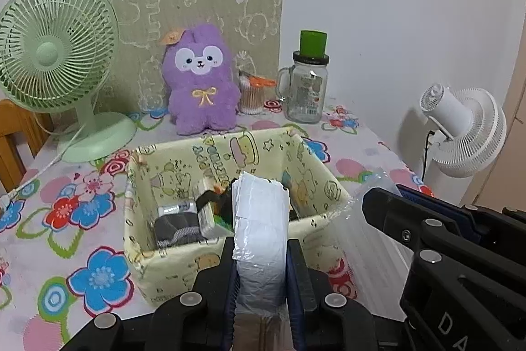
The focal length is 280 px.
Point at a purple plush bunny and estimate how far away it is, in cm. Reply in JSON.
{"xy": [196, 65], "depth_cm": 48.0}
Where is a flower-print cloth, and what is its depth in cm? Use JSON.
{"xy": [54, 269], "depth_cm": 25.6}
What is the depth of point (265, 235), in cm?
10.5
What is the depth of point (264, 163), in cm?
35.0
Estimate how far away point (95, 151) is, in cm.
43.9
